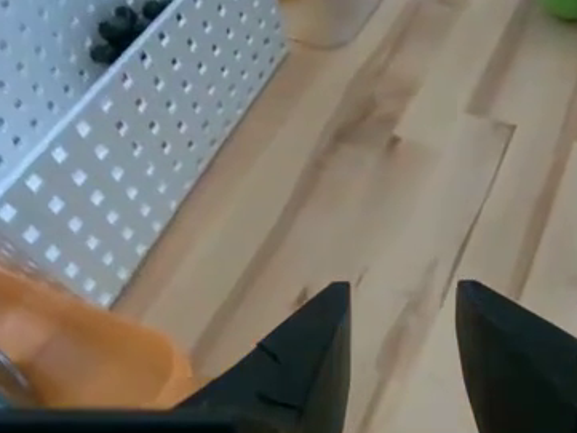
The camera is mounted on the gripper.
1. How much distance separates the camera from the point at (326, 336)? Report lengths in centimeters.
About 7.8 cm.
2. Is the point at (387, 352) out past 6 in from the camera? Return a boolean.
True
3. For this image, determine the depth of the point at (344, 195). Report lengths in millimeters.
About 380 mm.
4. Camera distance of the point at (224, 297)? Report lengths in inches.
About 13.9 in.
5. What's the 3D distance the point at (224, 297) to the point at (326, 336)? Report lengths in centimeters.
About 28.2 cm.
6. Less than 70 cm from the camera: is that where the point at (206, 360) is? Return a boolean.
True
